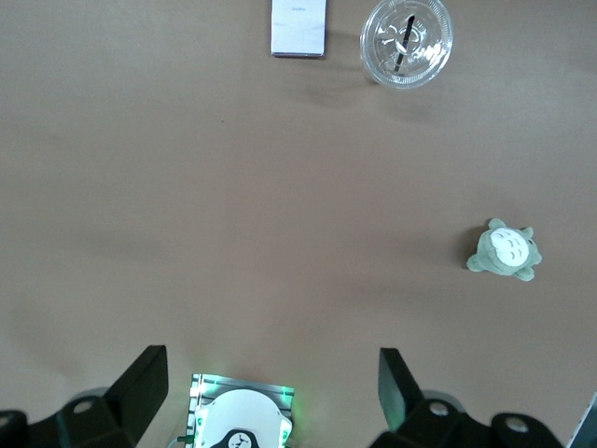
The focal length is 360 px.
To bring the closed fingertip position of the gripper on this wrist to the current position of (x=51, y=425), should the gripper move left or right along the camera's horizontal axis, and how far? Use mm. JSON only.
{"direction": "left", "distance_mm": 61}

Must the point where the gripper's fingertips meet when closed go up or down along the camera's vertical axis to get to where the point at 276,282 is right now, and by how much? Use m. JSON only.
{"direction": "down", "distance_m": 0.038}

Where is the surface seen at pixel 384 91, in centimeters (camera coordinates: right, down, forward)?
(12.5, -19.9, 53.6)

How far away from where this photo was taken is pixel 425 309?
0.638m

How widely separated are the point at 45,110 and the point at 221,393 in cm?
56.9

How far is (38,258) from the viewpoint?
0.612 meters

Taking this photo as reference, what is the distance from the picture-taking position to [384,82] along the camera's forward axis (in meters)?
0.400

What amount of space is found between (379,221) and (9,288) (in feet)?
2.139

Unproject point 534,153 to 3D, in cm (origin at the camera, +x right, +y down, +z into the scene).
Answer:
(36.5, -11.3, 56.0)

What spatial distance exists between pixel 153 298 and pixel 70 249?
0.524 feet

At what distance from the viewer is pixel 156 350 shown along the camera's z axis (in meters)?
0.141

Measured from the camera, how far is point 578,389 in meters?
0.685

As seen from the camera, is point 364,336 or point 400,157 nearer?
point 400,157

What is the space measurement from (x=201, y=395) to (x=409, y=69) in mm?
660

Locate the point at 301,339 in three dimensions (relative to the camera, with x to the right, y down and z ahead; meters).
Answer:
(0.002, 0.207, 0.657)

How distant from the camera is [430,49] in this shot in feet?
1.273

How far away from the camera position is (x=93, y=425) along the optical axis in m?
0.098

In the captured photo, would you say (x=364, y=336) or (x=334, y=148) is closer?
(x=334, y=148)

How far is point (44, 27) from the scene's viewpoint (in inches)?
20.09

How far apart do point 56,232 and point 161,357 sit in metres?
0.576

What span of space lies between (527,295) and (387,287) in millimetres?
249

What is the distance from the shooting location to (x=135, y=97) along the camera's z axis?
0.538 m

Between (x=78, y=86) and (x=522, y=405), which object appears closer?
(x=78, y=86)

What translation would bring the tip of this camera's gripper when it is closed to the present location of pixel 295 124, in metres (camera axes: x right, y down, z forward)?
(0.002, -0.213, 0.386)

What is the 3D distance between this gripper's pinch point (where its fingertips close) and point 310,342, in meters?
0.519
